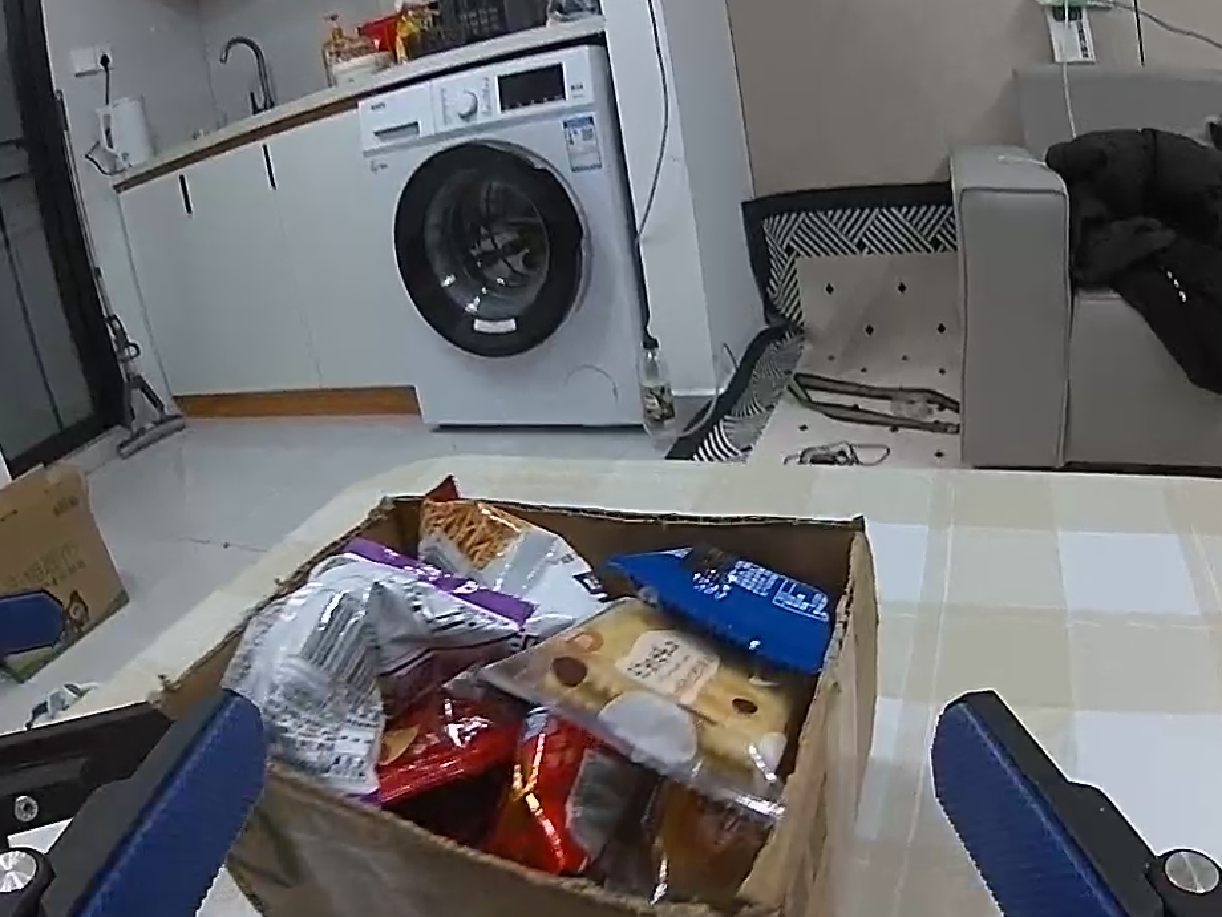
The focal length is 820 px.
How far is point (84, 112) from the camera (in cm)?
285.3
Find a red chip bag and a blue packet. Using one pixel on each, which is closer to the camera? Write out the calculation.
Red chip bag: at (573, 791), depth ≈ 21.3 cm
Blue packet: at (720, 593), depth ≈ 24.7 cm
Comparison: 21.3 < 24.7
Answer: red chip bag
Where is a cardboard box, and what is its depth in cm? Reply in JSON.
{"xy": [33, 533], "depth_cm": 149.5}
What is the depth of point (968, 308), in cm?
149.4
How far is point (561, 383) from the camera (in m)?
2.380
